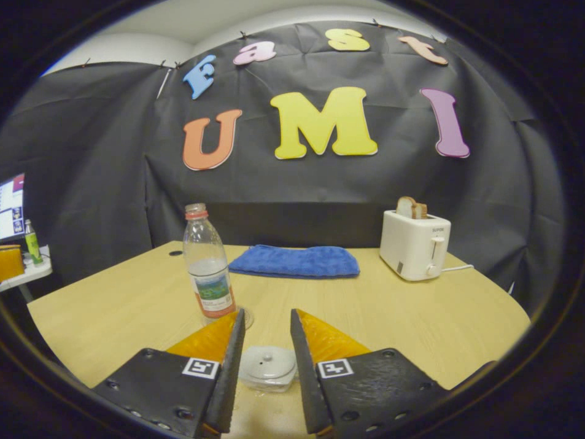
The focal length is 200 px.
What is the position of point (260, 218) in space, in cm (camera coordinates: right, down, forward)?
(-12.1, -0.5, 76.7)

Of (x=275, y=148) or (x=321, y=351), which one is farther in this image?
(x=275, y=148)

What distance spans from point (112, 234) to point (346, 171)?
1.12 metres

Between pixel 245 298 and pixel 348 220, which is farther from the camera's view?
pixel 348 220

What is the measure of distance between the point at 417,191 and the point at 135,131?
1254 mm

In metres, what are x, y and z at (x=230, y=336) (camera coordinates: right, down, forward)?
(-0.034, 0.075, 0.094)

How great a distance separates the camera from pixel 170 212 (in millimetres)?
842

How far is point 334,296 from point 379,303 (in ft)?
0.33

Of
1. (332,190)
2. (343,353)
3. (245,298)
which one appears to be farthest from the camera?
(332,190)

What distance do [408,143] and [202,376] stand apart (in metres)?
0.75

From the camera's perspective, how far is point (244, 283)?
0.47 m

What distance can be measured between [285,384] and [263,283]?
0.35 meters

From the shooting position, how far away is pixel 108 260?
2.392ft

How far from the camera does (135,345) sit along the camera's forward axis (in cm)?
18.4

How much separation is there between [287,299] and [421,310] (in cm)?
28.6

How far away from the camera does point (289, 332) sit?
282mm

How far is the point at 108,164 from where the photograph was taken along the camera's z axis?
0.69 meters

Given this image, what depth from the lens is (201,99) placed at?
0.72m

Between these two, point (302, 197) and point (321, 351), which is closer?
point (321, 351)

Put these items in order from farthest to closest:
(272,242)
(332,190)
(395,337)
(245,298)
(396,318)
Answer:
1. (272,242)
2. (332,190)
3. (245,298)
4. (396,318)
5. (395,337)

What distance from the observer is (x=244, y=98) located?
0.70 m

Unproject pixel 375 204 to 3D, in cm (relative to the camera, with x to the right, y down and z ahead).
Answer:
(28.0, -6.1, 64.3)

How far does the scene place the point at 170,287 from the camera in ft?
1.35
